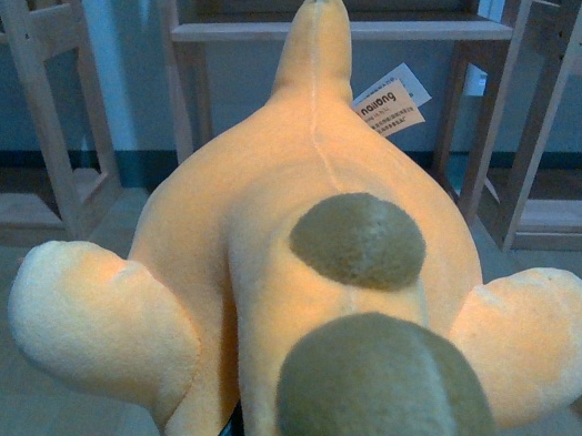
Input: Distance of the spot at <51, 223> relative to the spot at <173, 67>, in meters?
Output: ~0.468 m.
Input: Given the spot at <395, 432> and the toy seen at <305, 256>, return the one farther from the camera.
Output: The toy seen at <305, 256>.
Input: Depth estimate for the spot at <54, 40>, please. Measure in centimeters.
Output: ~90.3 cm.
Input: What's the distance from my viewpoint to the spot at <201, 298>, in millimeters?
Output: ~117 mm.
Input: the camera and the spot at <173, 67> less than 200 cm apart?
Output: Yes.
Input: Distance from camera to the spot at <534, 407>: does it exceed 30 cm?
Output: No.
